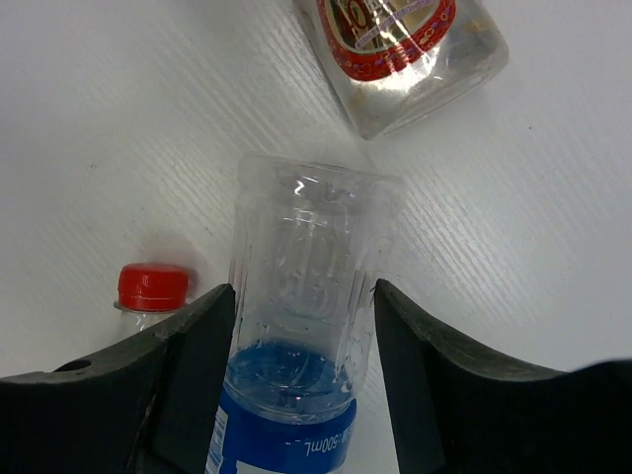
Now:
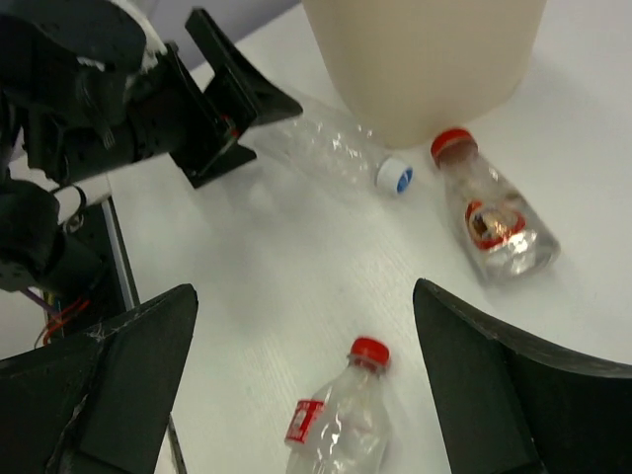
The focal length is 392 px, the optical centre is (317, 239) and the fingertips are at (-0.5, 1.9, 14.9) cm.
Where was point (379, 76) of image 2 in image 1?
out of view
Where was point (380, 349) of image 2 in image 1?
[172, 281]
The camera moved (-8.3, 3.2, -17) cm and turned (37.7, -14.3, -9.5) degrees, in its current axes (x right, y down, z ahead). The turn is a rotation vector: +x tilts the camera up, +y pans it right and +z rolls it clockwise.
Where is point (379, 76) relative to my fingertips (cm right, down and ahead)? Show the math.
Match in image 1: out of view, so can't triangulate
Estimated depth ≈ 32.4 cm
Right of the camera = (x - centre x) · depth / focal length = (379 - 317) · 32.4 / 392 = 5.1 cm
Down from the camera = (y - centre y) · depth / focal length = (76 - 239) · 32.4 / 392 = -13.5 cm
Offset = (right, down, depth) - fingertips = (5.1, -13.5, 32.4) - (-0.5, 1.9, 14.9) = (5.6, -15.4, 17.5) cm
Between the fingers? no
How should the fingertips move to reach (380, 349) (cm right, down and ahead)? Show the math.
Match in image 1: (172, 281)
Lens distortion: small
Corrected for the turn = (172, 281) rotated by (-37.7, 14.3, 9.5) degrees = (218, 570)
Shift in y = 570 - 349 = 221 px
Pixels from centre = 570 - 239 = 331 px
Depth = (focal length · move down - pixels from centre · move ahead) / shift = (392 · 3.2 - 331 · (-17)) / 221 = (1254.4 - (-5627)) / 221 = 6881.4 / 221 = 31.1 cm
Right of the camera = (x - centre x) · depth / focal length = (380 - 317) · 31.1 / 392 = 5.0 cm
Down from the camera = (y - centre y) · depth / focal length = (349 - 239) · 31.1 / 392 = 8.7 cm
Offset = (right, down, depth) - fingertips = (5.0, 8.7, 31.1) - (-0.5, 1.9, 14.9) = (5.5, 6.8, 16.2) cm
Between the fingers? no
